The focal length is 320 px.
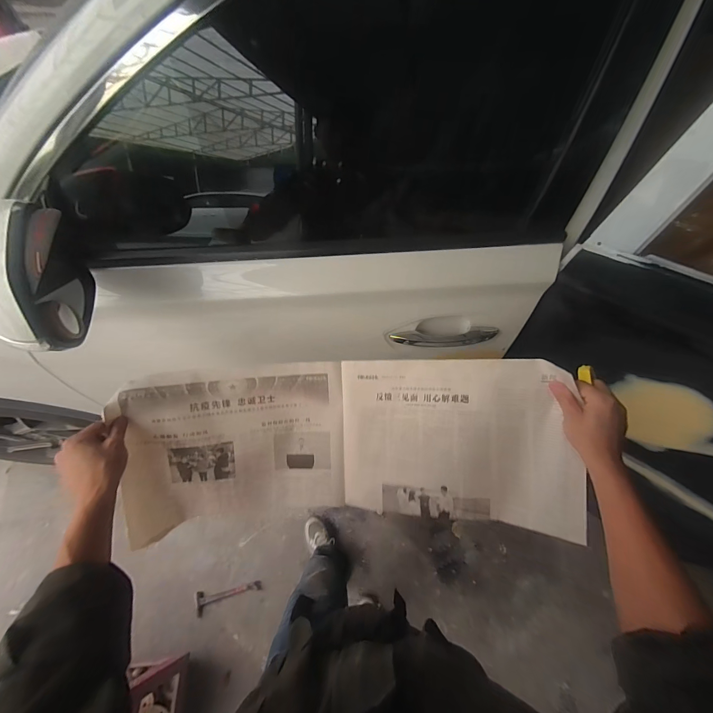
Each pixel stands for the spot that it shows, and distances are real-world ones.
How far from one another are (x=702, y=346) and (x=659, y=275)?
15.4 centimetres

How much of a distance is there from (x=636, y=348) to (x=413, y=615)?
3.788 ft

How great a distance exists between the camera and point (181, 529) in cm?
130.3

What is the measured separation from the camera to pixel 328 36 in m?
0.966

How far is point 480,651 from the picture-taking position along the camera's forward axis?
1158 mm

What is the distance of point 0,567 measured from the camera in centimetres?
129.2

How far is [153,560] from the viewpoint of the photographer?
1.238 m

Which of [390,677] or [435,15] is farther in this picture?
[435,15]

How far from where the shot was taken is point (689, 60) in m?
0.497

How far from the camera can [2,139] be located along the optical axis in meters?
0.494

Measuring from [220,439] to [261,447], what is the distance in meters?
0.072

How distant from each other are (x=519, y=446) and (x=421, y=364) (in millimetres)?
200

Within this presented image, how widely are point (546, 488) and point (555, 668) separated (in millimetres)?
1164

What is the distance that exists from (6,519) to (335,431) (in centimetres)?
171.3

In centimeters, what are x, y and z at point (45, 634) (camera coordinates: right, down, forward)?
(-29.2, 26.1, 30.0)

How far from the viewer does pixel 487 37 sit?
673mm

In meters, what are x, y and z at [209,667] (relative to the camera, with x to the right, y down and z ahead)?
(-0.502, 1.059, 1.089)

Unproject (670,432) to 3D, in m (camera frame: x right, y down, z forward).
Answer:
(0.616, 0.150, 0.626)

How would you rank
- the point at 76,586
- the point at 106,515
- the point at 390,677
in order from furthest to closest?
the point at 106,515, the point at 76,586, the point at 390,677

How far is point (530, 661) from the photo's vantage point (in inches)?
44.70

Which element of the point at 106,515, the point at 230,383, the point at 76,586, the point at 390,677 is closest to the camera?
the point at 390,677

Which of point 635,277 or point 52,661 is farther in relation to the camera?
point 635,277

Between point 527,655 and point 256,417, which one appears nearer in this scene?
point 256,417
